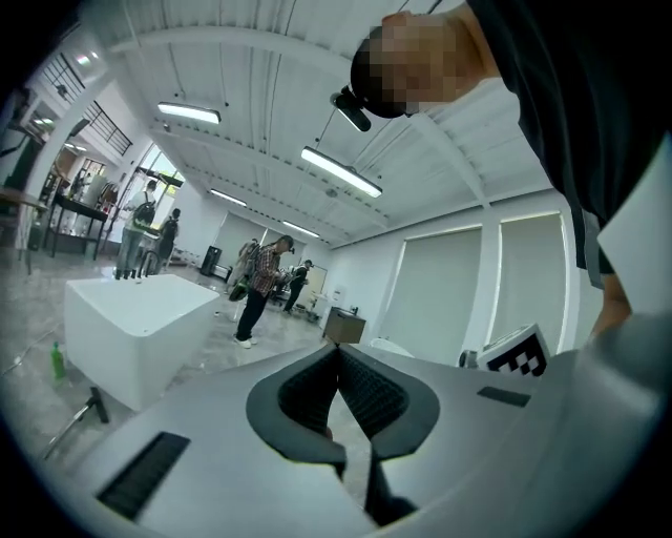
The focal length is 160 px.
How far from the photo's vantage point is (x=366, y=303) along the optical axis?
339.3 centimetres

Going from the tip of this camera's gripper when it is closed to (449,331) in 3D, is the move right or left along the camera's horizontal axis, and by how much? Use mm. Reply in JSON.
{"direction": "right", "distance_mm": 1527}

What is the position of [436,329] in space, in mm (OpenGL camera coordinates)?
(1443, -885, -1966)

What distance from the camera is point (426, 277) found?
2417 mm

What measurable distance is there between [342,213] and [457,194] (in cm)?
254.5

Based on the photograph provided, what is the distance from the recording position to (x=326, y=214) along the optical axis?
4220mm

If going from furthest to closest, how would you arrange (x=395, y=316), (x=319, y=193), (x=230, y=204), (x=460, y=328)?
(x=230, y=204) → (x=319, y=193) → (x=395, y=316) → (x=460, y=328)

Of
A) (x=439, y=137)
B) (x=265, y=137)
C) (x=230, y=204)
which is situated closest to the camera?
(x=439, y=137)

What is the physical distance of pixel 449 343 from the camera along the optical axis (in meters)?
1.710

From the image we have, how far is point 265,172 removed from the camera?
2953mm

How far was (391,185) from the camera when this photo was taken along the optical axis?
2314 millimetres

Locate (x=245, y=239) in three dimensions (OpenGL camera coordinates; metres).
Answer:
(-3.046, 0.969, -4.911)

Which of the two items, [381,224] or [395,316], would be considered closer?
[395,316]

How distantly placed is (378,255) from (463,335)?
2.417 m

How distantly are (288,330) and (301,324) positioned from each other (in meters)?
0.879

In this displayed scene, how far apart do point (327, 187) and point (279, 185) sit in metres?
1.343

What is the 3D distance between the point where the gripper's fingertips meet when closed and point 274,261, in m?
2.072

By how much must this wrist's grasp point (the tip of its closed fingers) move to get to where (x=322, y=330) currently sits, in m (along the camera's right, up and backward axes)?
(-0.339, -1.625, -3.948)

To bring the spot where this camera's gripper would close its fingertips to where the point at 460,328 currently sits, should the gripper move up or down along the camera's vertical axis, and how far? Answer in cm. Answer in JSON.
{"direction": "down", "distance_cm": 73.2}

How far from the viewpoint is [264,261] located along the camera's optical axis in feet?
6.293

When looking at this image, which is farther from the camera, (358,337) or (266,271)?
(358,337)

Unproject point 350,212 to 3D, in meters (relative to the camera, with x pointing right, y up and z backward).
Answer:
(0.354, 1.310, -3.658)

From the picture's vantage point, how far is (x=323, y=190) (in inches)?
108.46

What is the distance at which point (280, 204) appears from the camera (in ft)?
14.233

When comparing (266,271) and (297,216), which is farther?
(297,216)

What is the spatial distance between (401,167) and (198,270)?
645.3 centimetres

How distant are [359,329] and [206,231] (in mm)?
5624
